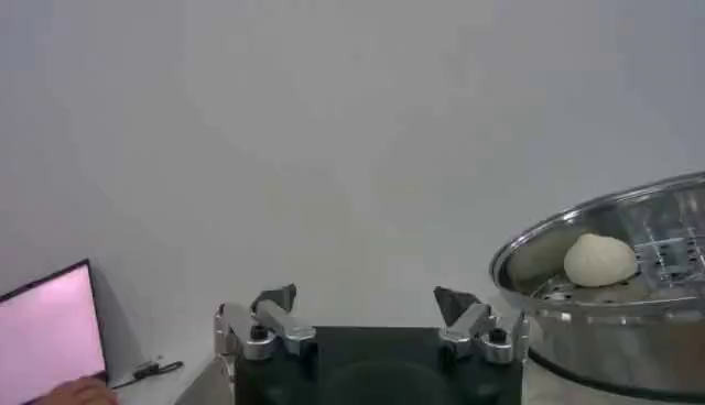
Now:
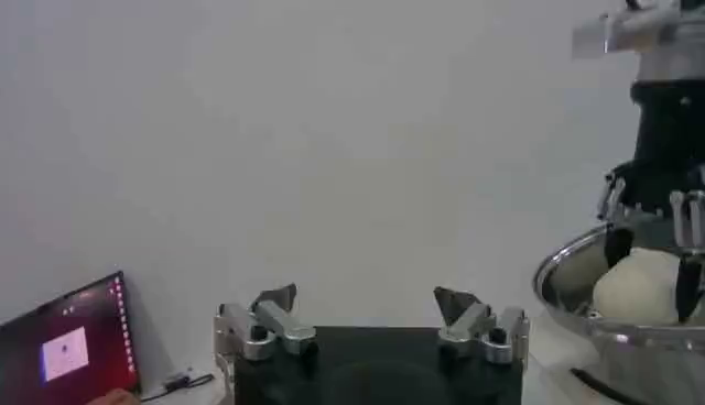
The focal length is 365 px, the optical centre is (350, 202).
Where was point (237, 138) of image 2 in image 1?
[209, 124]
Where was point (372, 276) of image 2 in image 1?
[344, 264]
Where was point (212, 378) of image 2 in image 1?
[180, 364]
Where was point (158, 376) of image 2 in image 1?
[126, 364]
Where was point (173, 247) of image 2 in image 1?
[143, 234]
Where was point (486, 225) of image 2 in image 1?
[455, 214]
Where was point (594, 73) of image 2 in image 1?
[560, 67]
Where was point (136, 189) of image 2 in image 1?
[104, 175]
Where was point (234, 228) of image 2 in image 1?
[205, 215]
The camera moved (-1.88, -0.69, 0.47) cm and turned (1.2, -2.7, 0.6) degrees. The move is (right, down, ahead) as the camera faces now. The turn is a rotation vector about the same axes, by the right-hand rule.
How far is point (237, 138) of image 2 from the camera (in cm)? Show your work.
In image 1: (209, 124)
Lens distortion: small
Without the rotation = (209, 124) rotated by (-1.2, 2.7, -0.6) degrees = (228, 135)
Parallax in x = 228 - 237 = -9 px, too small to triangulate
Depth by eye: about 68.7 cm
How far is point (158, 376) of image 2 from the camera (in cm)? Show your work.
In image 1: (126, 364)
Lens distortion: small
Without the rotation = (126, 364) rotated by (-1.2, 2.7, -0.6) degrees = (149, 371)
Parallax in x = 149 - 158 = -9 px, too small to triangulate
Depth by eye: about 77.6 cm
